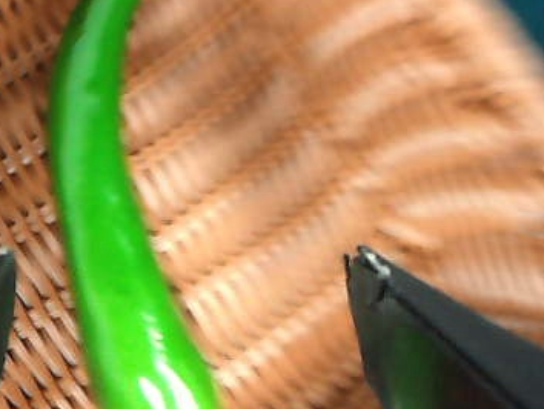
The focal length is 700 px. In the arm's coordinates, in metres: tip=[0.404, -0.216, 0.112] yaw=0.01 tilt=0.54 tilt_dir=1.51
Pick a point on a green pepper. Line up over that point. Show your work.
Green pepper: at (112, 223)
Going straight down, the gripper lands at: (175, 268)
Gap right in the picture ~ -0.017 m
Gap up in the picture ~ 0.012 m
Picture right, in the arm's axes = (cos(yaw), sin(yaw)) = (cos(0.01), sin(0.01)) = (1.000, 0.010)
Picture up, in the arm's axes = (-sin(yaw), cos(yaw)) = (-0.010, 1.000)
Move = gap right * picture right + gap up * picture up = -0.017 * (1.000, 0.010) + 0.012 * (-0.010, 1.000) = (-0.017, 0.012) m
Goal = tip + move = (0.404, -0.216) + (-0.017, 0.012) = (0.387, -0.204) m
Length of the move = sqrt((-0.017)**2 + 0.012**2) = 0.021 m
Already lined up (within 0.02 m)? 0.021 >= 0.02, so no
